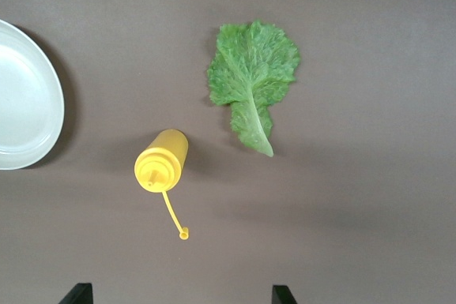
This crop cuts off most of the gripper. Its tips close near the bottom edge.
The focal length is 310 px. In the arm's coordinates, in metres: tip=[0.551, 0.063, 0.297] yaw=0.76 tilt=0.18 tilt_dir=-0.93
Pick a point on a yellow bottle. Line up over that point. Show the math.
Yellow bottle: pixel (161, 160)
Spot straight below the gripper: (199, 161)
Offset right in the picture ≈ -0.033 m
Offset up in the picture ≈ 0.036 m
Picture right, in the arm's axes = (cos(yaw), sin(yaw)) = (cos(0.76), sin(0.76)) = (0.725, 0.689)
Picture up, in the arm's axes = (-sin(yaw), cos(yaw)) = (-0.689, 0.725)
Move = offset right * picture right + offset up * picture up = -0.033 * (0.725, 0.689) + 0.036 * (-0.689, 0.725) = (-0.049, 0.003) m
New position = tip + move = (0.551, 0.063) + (-0.049, 0.003) = (0.502, 0.066) m
Length of the move = sqrt((-0.049)^2 + 0.003^2) = 0.049 m
Lined up already (within 0.02 m)? 0.049 >= 0.02, so no
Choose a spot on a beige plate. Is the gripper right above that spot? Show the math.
Beige plate: pixel (0, 91)
Spot straight below the gripper: (199, 161)
Offset right in the picture ≈ -0.274 m
Offset up in the picture ≈ 0.104 m
Picture right, in the arm's axes = (cos(yaw), sin(yaw)) = (cos(0.76), sin(0.76)) = (0.725, 0.689)
Picture up, in the arm's axes = (-sin(yaw), cos(yaw)) = (-0.689, 0.725)
Move = offset right * picture right + offset up * picture up = -0.274 * (0.725, 0.689) + 0.104 * (-0.689, 0.725) = (-0.270, -0.113) m
New position = tip + move = (0.551, 0.063) + (-0.270, -0.113) = (0.281, -0.050) m
Length of the move = sqrt((-0.270)^2 + (-0.113)^2) = 0.293 m
Lined up (within 0.02 m)? 0.293 >= 0.02, so no
